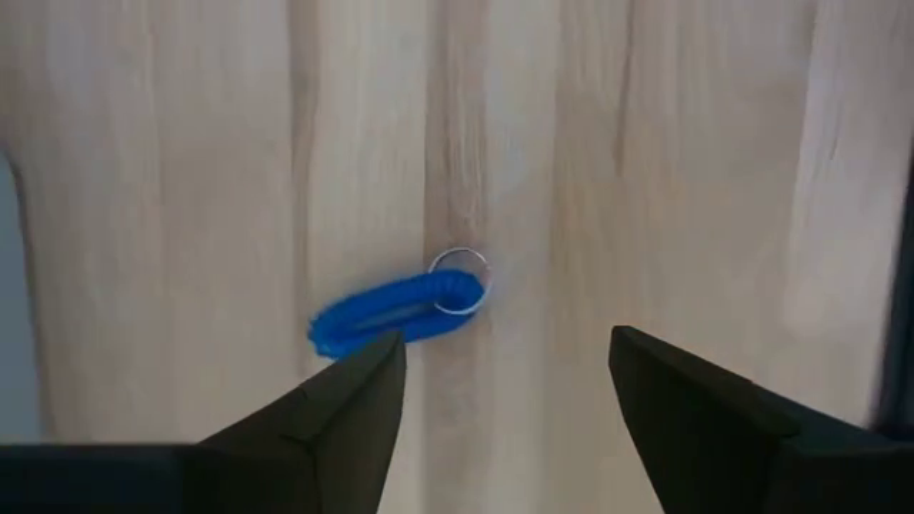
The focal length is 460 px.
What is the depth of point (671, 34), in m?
0.16
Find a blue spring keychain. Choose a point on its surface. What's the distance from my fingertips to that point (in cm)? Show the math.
Where the fingertips would meet: at (503, 342), depth ≈ 11.0 cm
Blue spring keychain: at (426, 304), depth ≈ 16.5 cm
Forward = object depth - fingertip depth = 16.5 - 11.0 = 5.5 cm
Right of the fingertips ≈ -2.2 cm
Down from the fingertips ≈ -0.4 cm
Distance = √(forward² + right² + down²) = √(5.5² + (-2.2)² + (-0.4)²) = 5.9 cm
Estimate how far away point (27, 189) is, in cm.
15.9
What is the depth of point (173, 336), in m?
0.17
